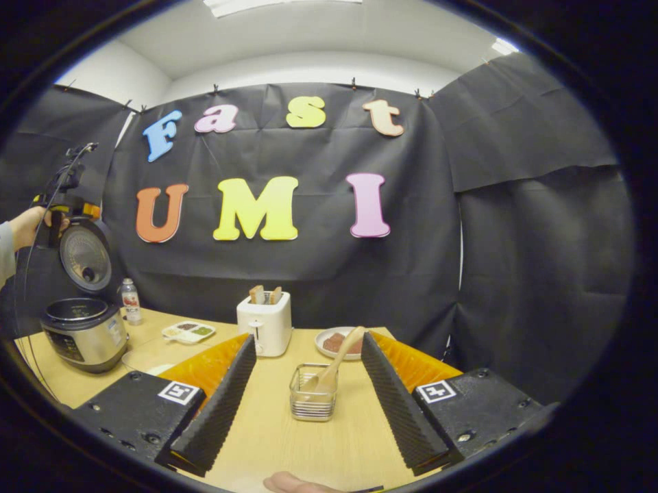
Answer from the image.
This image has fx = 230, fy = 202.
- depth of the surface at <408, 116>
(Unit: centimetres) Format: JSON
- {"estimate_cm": 97.8}
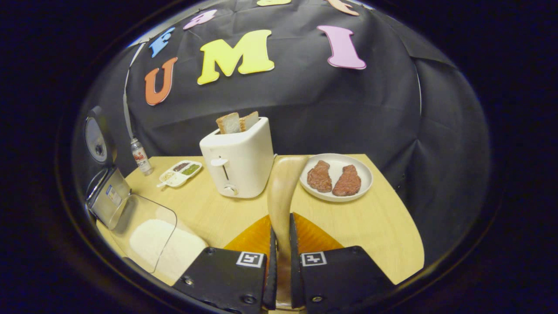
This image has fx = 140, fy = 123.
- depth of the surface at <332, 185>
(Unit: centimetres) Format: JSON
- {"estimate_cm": 32.4}
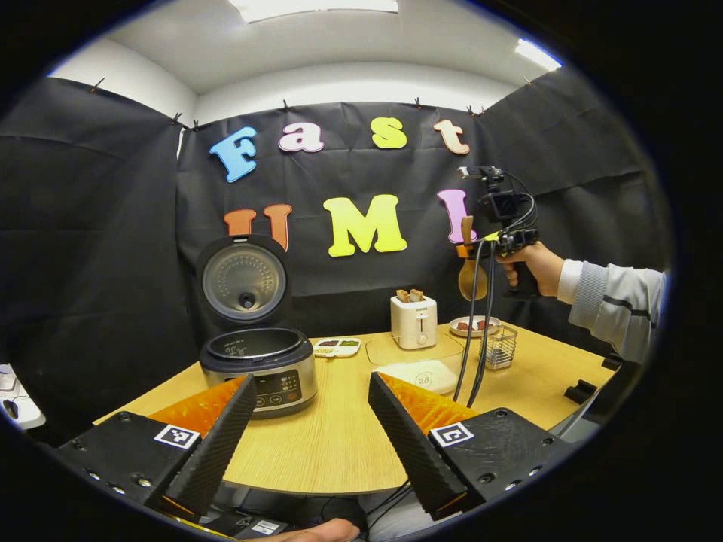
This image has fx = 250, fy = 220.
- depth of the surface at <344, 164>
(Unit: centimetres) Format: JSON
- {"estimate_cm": 106.7}
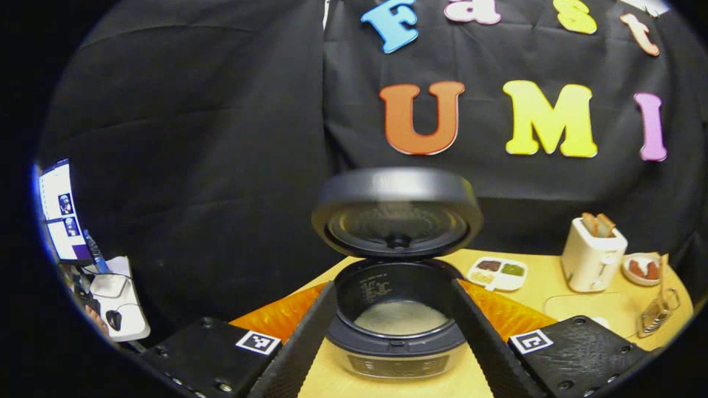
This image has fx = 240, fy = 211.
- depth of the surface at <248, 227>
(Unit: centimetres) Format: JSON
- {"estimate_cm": 83.3}
